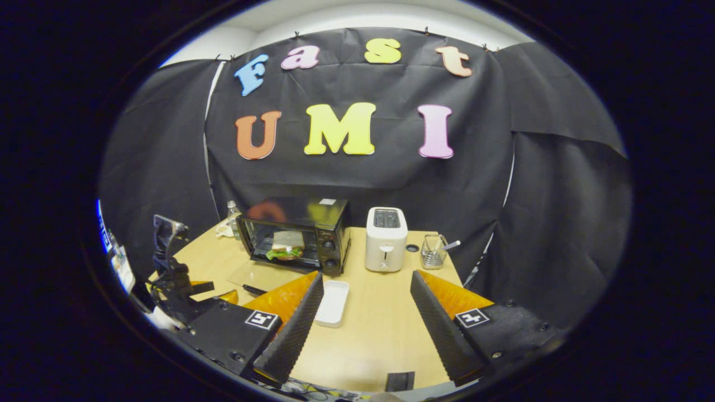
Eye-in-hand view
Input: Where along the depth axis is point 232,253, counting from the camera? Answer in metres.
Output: 0.582
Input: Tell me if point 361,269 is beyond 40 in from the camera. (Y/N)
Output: N
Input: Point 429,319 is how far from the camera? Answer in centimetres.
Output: 8.5
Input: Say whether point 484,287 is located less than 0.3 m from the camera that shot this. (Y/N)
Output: N
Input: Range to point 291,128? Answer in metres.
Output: 0.796
